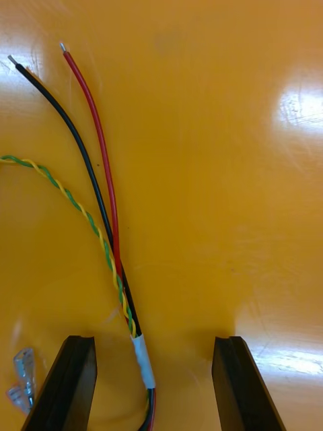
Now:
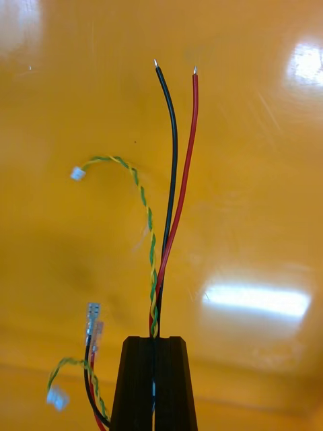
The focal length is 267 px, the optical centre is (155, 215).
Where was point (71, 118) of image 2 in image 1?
[9, 137]
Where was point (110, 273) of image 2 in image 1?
hidden
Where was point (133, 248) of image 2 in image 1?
[107, 317]
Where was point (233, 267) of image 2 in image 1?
[257, 337]
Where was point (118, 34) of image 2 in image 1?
[65, 21]
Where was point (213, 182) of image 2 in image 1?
[214, 213]
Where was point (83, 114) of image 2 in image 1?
[24, 130]
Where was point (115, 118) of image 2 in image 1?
[68, 132]
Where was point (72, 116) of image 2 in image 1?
[9, 134]
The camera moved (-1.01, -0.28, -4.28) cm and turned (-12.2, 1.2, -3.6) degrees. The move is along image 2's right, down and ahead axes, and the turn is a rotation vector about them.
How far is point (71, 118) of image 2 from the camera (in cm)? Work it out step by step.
Match in image 1: (9, 137)
Lens distortion: small
Without the rotation = (9, 137) rotated by (12.2, -1.2, 3.6) degrees = (-5, 58)
Disparity in x = -5 − 71 = -76 px
Pixels from centre = -5 − 155 = -160 px
Depth = (focal length × move right − pixels from centre × move ahead) ÷ disparity = (267 × (-1.01) − (-160) × (-4.28)) ÷ (-76) = (-269.67 − 684.8) ÷ (-76) = -954.47 ÷ (-76) = 12.6 cm
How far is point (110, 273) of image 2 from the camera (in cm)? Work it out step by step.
Match in image 1: hidden, so can't triangulate
Depth by eye ≈ 16.0 cm
